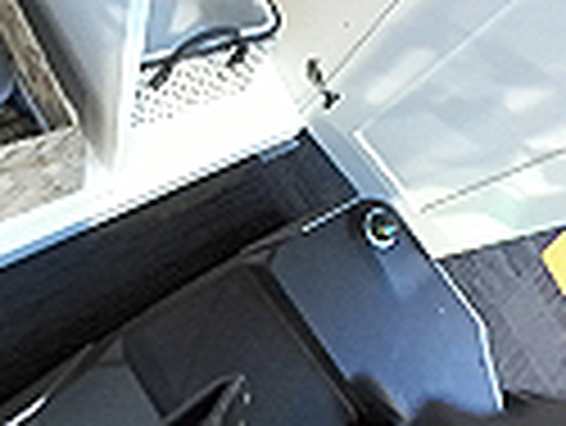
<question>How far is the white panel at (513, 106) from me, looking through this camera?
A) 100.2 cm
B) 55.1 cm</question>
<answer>B</answer>
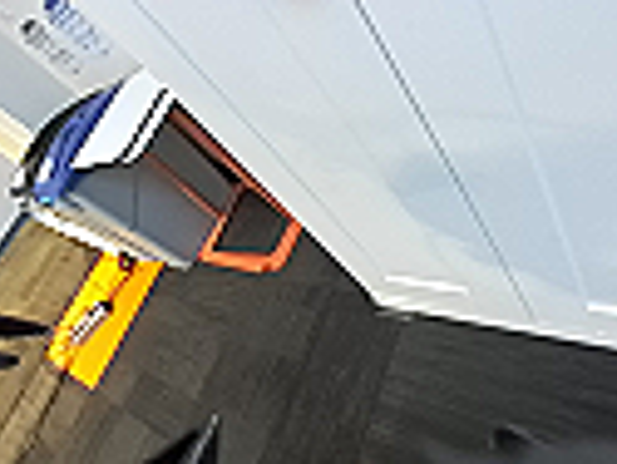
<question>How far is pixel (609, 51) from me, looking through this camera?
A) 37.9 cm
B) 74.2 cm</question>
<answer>A</answer>
